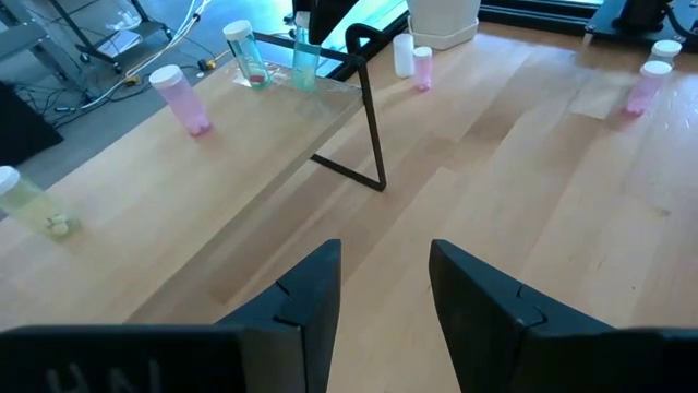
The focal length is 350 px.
Pushing the pale green medicine bottle seen at <27, 203> over toward the white cap seen at <168, 74>: right or left, camera view?
Answer: Right
If this image were a map with north pointing up, which of the pale green medicine bottle seen at <27, 203> or the white cap seen at <168, 74> would lie further north?
Answer: The white cap
If this photo is mirrored horizontally, which side of the white cap seen at <168, 74> will the pale green medicine bottle seen at <27, 203> be on, right or left?
Answer: Right
